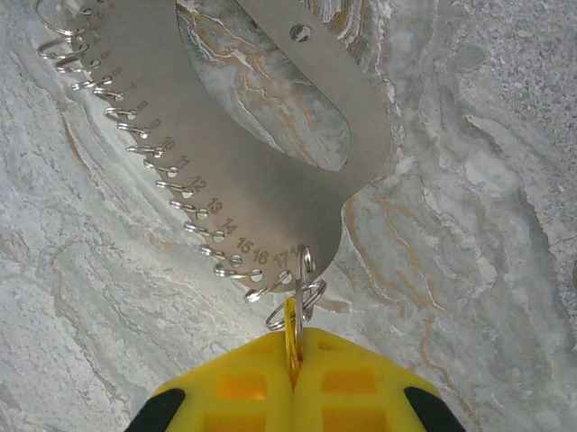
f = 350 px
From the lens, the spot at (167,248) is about 16.4 centimetres away.
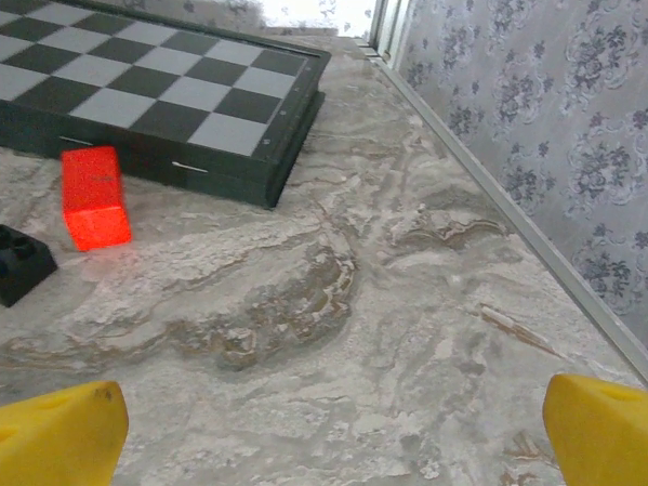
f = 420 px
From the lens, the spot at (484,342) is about 23.9 centimetres away.
